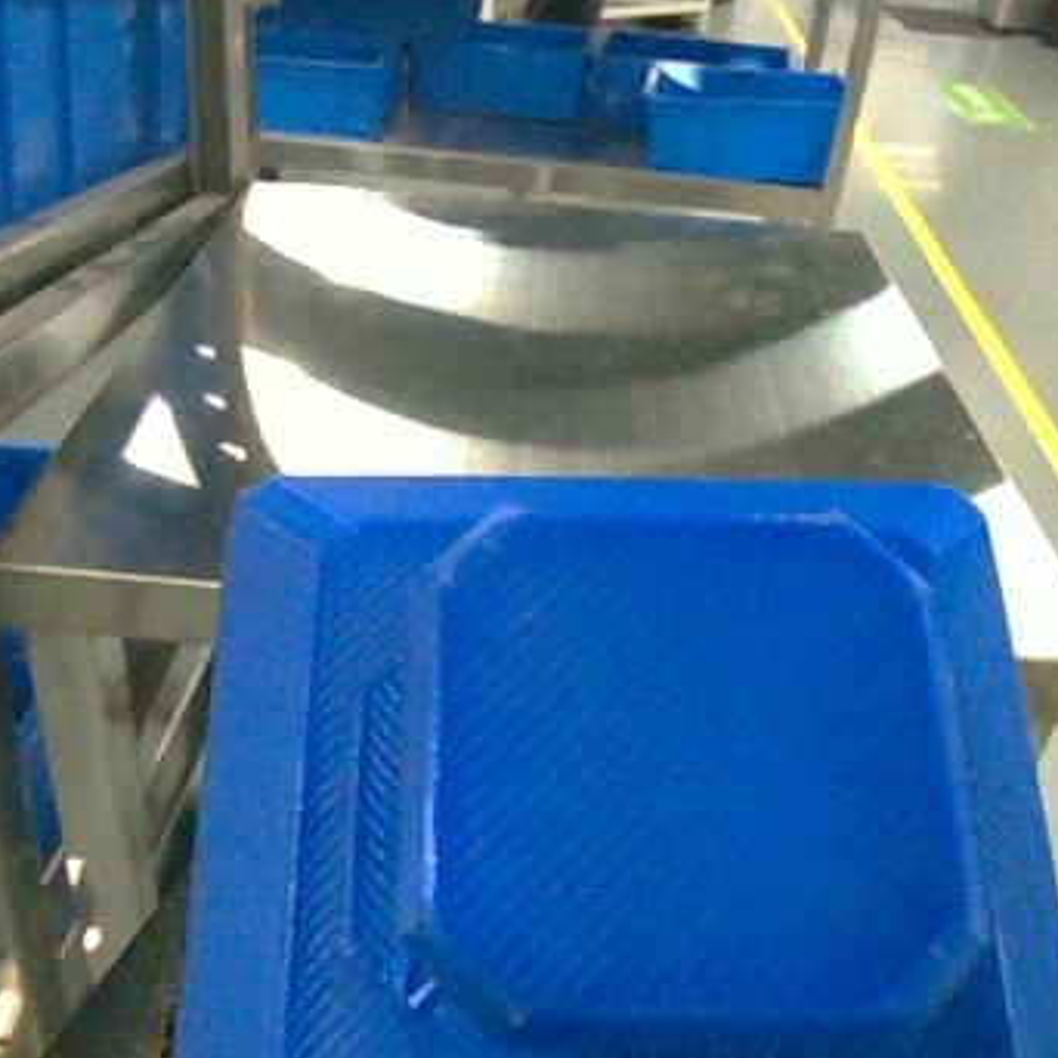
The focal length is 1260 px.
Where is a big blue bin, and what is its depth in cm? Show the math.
Position in the image: (629, 966)
Edge pixels: (193, 892), (1056, 892)
Span in pixels = 1056 − 193 = 863 px
Actual span ≈ 4.5 cm
Depth = focal length × actual span / span in pixels = 1260 × 4.5 / 863 = 6.6 cm
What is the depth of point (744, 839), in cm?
6.2
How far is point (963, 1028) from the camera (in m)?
0.061
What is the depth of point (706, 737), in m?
0.064
